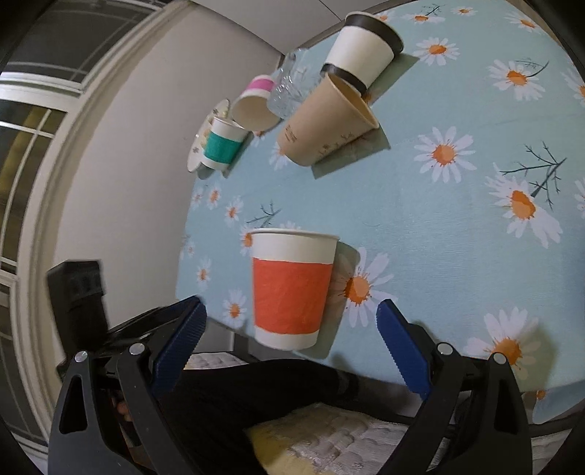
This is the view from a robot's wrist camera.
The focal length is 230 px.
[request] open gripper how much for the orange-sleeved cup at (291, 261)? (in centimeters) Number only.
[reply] 5.9
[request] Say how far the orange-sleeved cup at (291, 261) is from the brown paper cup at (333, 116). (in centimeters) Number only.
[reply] 12.4
